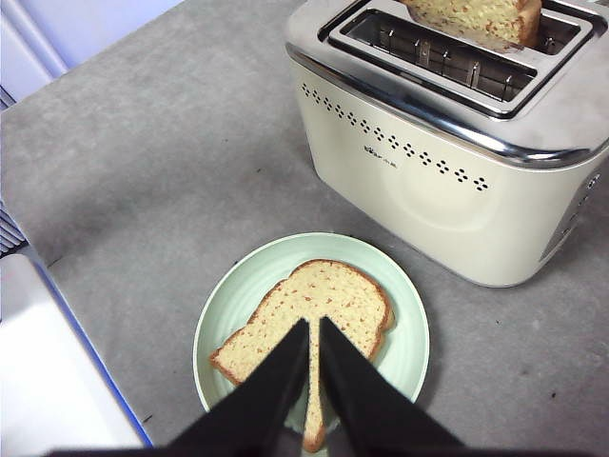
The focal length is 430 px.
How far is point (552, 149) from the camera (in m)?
0.234
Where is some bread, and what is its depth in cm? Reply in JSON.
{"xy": [324, 299], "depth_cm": 38.4}
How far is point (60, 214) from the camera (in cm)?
52.6
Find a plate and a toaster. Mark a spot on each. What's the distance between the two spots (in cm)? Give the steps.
Plate: pixel (238, 306), depth: about 40.2 cm
Toaster: pixel (437, 181), depth: about 29.8 cm
Gap in the image plane: about 18.9 cm
Depth gap = 40.2 - 29.8 = 10.4 cm
Distance = sqrt(gap in the image plane^2 + depth gap^2) = sqrt(18.9^2 + 10.4^2) = 21.6 cm
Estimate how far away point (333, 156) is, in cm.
39.8
